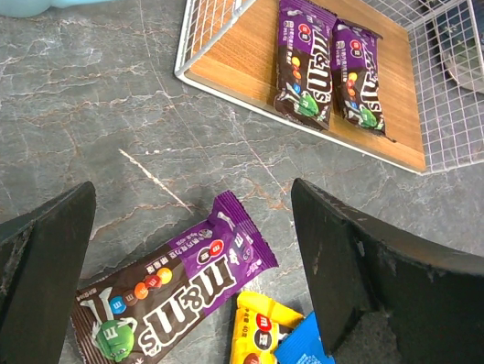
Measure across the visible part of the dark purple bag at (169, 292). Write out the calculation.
True size ≈ 5.2 cm
Opposite edges: (145, 256), (193, 327)
Size in pixels = sqrt((193 - 145)^2 + (327 - 256)^2) = 86 px
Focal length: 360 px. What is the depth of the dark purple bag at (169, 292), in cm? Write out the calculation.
Depth = focal length * true size / size in pixels = 360 * 5.2 / 86 = 21.8 cm
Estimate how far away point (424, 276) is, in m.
0.06
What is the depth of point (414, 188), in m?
0.38
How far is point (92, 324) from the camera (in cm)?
19.0
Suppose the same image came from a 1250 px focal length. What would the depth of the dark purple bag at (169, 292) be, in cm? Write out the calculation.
Depth = focal length * true size / size in pixels = 1250 * 5.2 / 86 = 75.6 cm
